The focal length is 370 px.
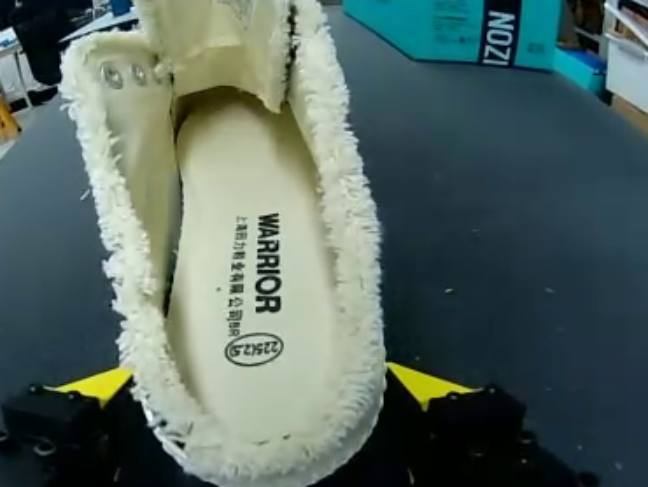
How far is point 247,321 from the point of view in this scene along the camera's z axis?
0.333 feet

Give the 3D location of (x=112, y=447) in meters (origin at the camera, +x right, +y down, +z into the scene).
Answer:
(-0.049, 0.051, 0.069)

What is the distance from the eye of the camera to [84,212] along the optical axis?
18.6cm

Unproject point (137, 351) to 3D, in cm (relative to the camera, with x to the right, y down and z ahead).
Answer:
(-4.0, 2.4, 7.0)

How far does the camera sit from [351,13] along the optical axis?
0.564 metres

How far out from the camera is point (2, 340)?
11.9cm

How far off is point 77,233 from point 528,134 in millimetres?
333

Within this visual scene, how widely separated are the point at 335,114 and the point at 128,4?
71.89 inches

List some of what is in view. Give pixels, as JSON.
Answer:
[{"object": "insole", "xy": [244, 256]}]

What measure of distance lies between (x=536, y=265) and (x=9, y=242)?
0.300m

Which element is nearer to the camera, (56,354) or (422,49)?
(56,354)

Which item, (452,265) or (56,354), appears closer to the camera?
(56,354)

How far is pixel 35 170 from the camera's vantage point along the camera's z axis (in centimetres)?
22.6

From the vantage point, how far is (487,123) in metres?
0.270

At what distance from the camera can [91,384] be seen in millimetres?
76

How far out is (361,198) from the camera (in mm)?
93

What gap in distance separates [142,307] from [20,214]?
0.196 m

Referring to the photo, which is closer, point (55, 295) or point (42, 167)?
point (55, 295)
